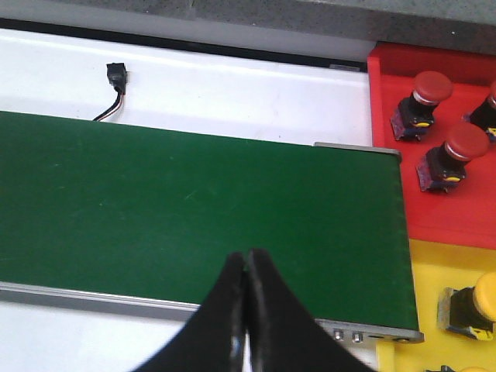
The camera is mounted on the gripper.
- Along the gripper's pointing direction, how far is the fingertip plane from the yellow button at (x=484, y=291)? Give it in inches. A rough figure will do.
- 5 inches
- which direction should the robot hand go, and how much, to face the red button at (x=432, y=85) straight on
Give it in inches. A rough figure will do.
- Right: 7 inches, up: 1 inch
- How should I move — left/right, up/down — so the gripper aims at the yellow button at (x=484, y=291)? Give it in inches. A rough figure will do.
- Right: 7 inches, down: 4 inches
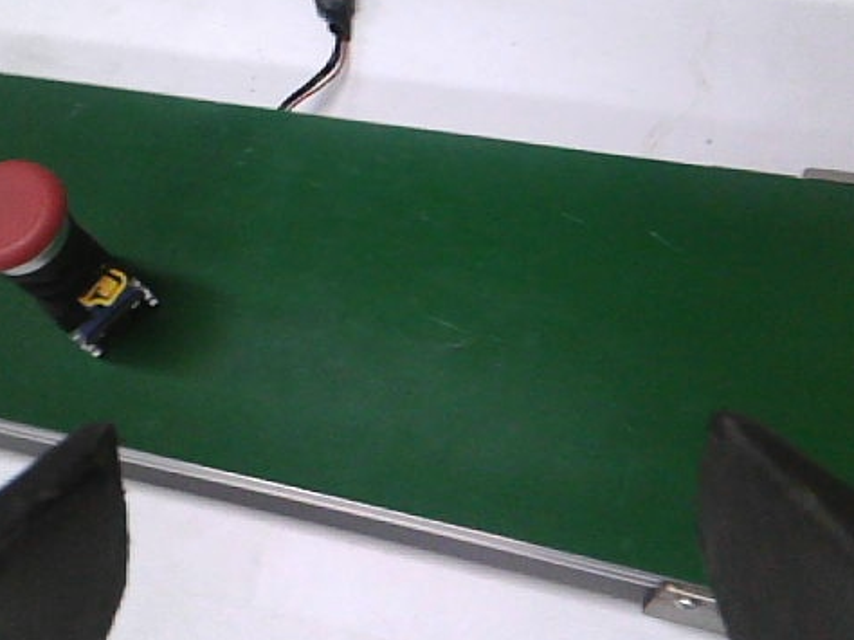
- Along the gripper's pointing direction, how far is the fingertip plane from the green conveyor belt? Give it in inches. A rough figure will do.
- 7 inches
